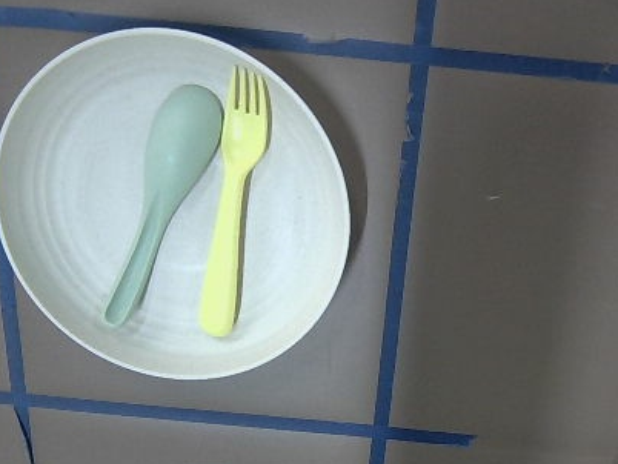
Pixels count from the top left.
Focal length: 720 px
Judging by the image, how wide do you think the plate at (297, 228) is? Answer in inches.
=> Edge to edge, the plate at (297, 228) spans 7.8 in.
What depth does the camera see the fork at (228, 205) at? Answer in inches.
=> From the viewpoint of this photo, the fork at (228, 205) is 16.1 in away.
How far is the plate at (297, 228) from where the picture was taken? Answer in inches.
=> In this image, the depth of the plate at (297, 228) is roughly 16.7 in.
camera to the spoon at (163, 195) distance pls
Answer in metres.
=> The camera is separated from the spoon at (163, 195) by 0.407 m.
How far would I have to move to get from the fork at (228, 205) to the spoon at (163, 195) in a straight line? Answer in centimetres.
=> The Euclidean distance from the fork at (228, 205) to the spoon at (163, 195) measures 3.6 cm.
